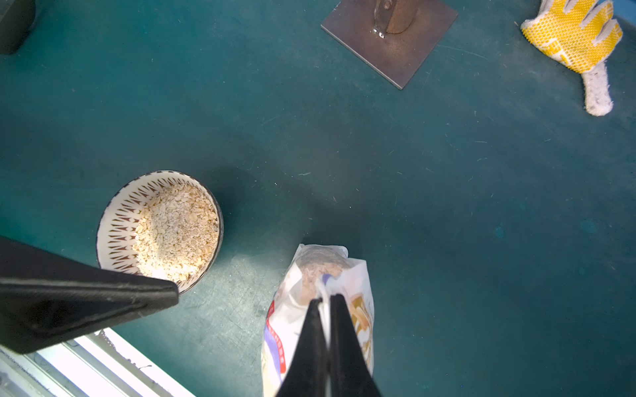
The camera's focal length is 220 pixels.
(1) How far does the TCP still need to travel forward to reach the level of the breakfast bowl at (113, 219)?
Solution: 4.7 inches
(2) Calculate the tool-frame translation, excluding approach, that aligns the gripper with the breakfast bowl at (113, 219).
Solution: left by 8.0 inches; down by 1.3 inches
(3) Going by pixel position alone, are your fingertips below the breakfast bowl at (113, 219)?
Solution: yes
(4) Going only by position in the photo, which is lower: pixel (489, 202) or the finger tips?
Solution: the finger tips
